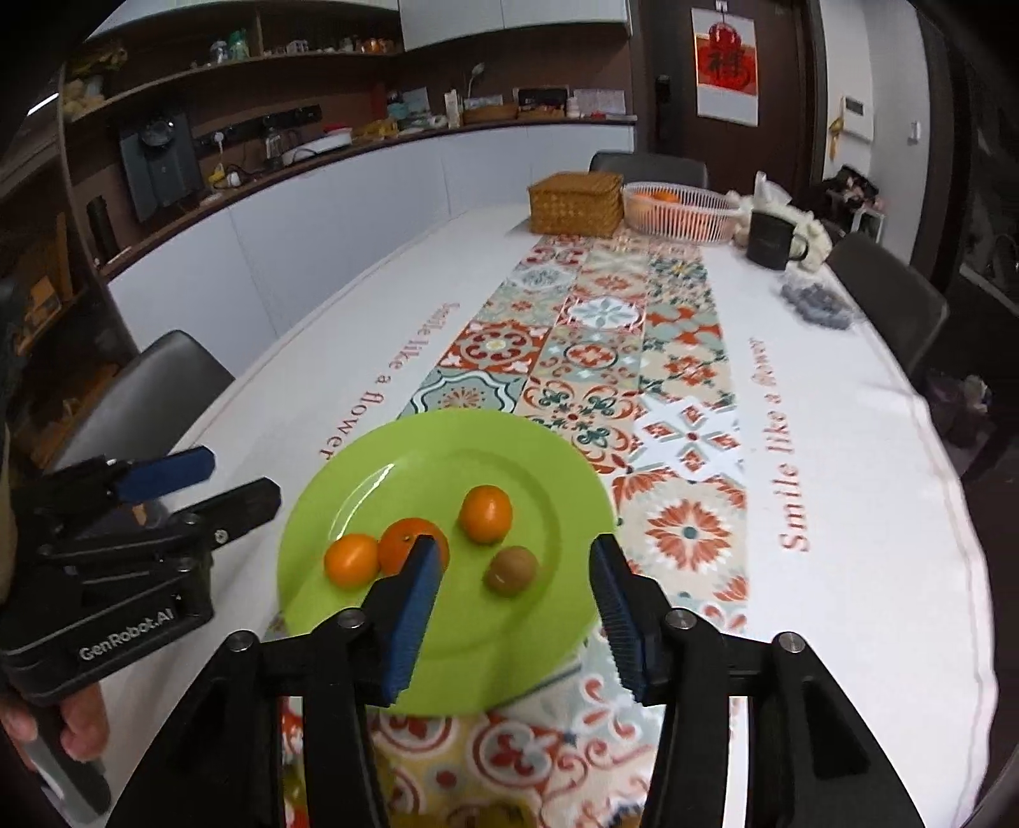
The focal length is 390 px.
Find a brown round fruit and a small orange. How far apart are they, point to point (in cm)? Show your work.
Brown round fruit: pixel (511, 571), depth ≈ 20.5 cm
Small orange: pixel (486, 513), depth ≈ 22.6 cm
Difference in the image plane ≈ 3.2 cm
Depth difference = 22.6 - 20.5 = 2.1 cm
Distance = sqrt(difference in the image plane^2 + depth difference^2) = sqrt(3.2^2 + 2.1^2) = 3.8 cm
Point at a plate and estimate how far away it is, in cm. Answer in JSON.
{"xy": [486, 648], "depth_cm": 18.6}
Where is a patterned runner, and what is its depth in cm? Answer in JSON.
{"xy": [599, 340], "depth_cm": 39.4}
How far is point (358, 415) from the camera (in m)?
0.35
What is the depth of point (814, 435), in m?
0.28
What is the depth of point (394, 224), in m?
1.34
